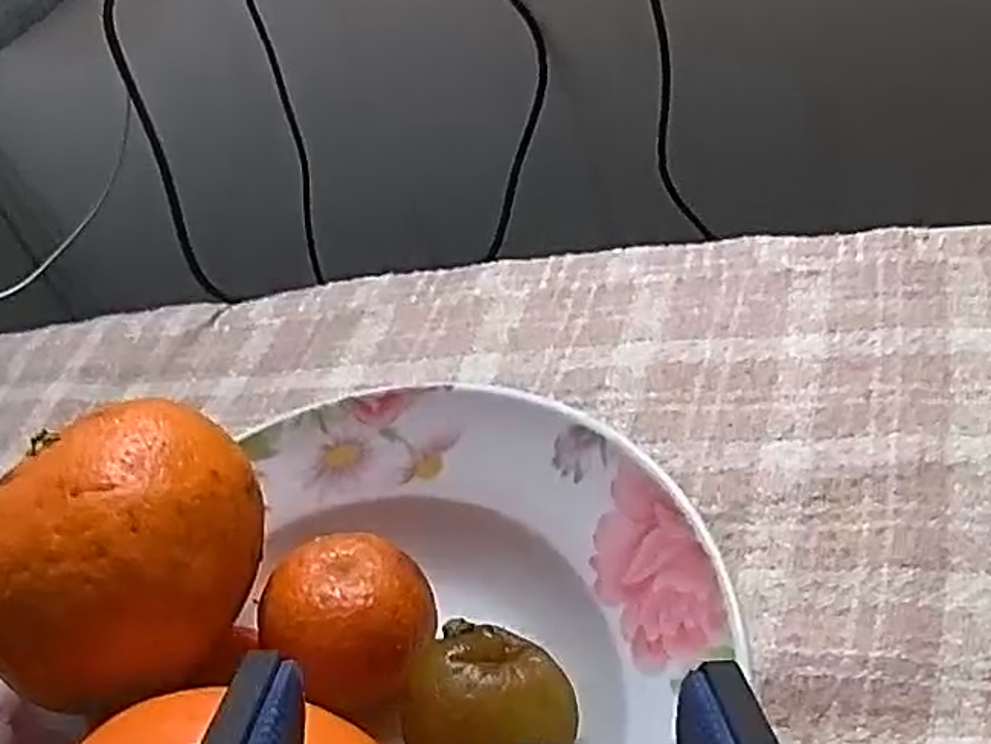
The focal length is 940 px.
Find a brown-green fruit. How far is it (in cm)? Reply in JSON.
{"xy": [488, 692], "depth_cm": 16.8}
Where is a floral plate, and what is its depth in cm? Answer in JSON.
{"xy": [538, 520], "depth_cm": 20.7}
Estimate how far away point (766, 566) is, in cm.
20.3
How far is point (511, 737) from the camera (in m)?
0.165
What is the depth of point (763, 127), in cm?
39.2
